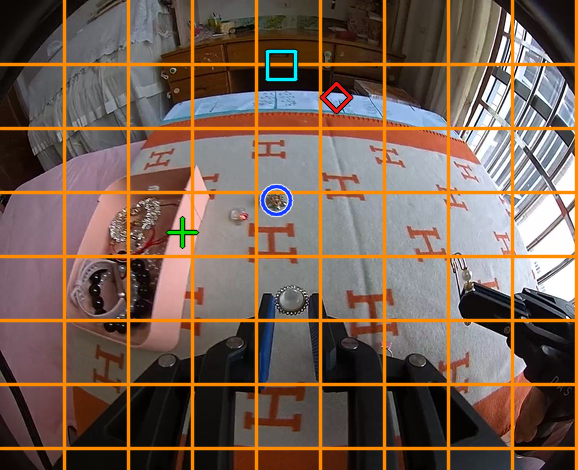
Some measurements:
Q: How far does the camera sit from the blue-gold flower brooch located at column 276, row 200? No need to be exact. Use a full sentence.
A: The camera's distance to the blue-gold flower brooch located at column 276, row 200 comes out to 23 cm.
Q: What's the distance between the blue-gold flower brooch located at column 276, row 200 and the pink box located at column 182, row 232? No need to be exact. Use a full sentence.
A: The distance from the blue-gold flower brooch located at column 276, row 200 to the pink box located at column 182, row 232 is 10 cm.
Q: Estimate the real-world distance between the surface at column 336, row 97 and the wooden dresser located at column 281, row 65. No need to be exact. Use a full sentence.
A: The segment joining the surface at column 336, row 97 and the wooden dresser located at column 281, row 65 has a length of 66 cm.
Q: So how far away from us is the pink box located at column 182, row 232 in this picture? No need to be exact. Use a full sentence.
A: The pink box located at column 182, row 232 appears at a camera distance of 18 cm.
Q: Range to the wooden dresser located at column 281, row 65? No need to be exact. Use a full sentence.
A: Relative to the camera, the wooden dresser located at column 281, row 65 sits at a depth of 78 cm.
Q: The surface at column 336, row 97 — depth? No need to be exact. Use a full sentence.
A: The camera's distance to the surface at column 336, row 97 comes out to 39 cm.
